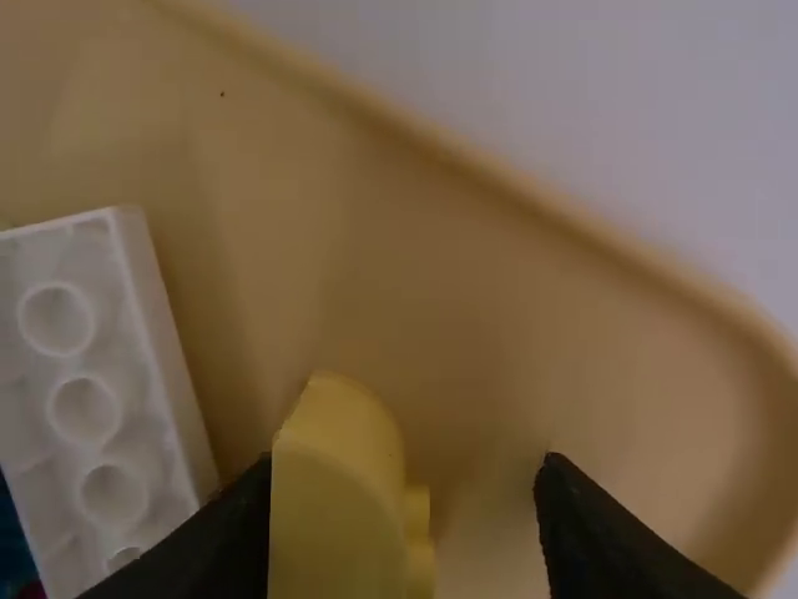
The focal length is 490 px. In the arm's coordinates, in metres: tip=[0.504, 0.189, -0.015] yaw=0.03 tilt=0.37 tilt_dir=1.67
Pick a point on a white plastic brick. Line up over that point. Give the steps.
White plastic brick: pixel (106, 461)
Where the gripper would land: (412, 481)
Gap right in the image ≈ -0.050 m
Gap up in the image ≈ 0.009 m
Image right, in the arm's axes = (cos(yaw), sin(yaw)) = (cos(0.03), sin(0.03)) = (1.000, 0.030)
Image up, in the arm's axes = (-sin(yaw), cos(yaw)) = (-0.030, 1.000)
Move = gap right × image right + gap up × image up = -0.050 × (1.000, 0.030) + 0.009 × (-0.030, 1.000) = (-0.050, 0.007) m
New position = tip + move = (0.504, 0.189) + (-0.050, 0.007) = (0.454, 0.196) m
Distance to move = √((-0.050)² + 0.007²) = 0.050 m
Already lined up (within 0.02 m)? 0.050 ≥ 0.02, so no
